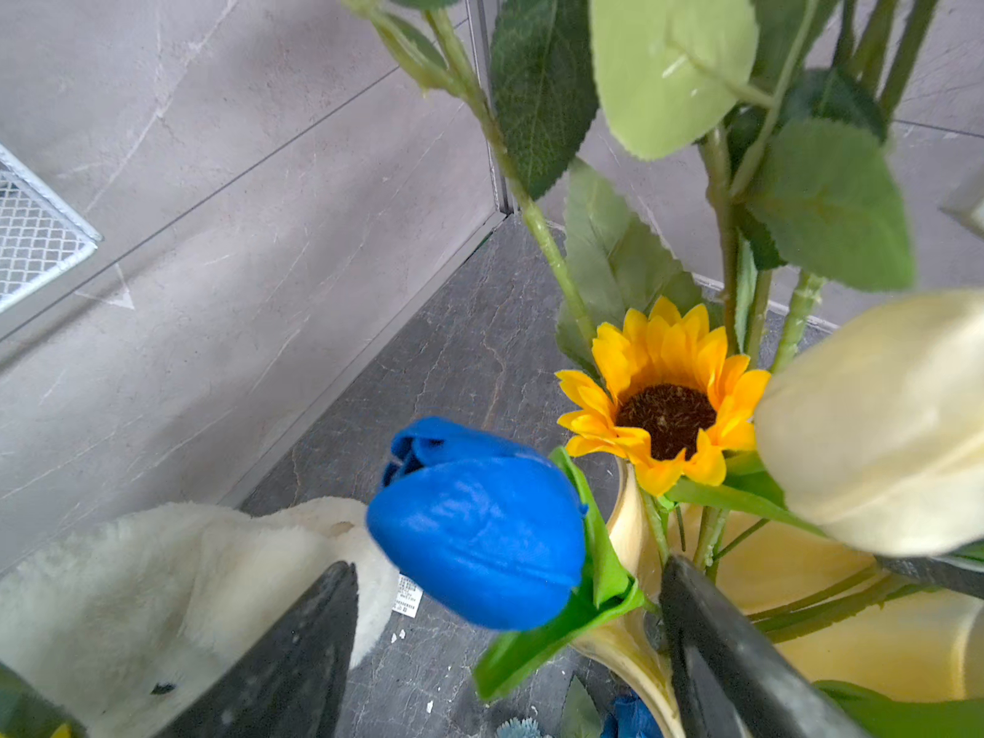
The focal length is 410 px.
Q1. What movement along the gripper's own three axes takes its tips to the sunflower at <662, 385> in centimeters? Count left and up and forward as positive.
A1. (-6, +0, +8)

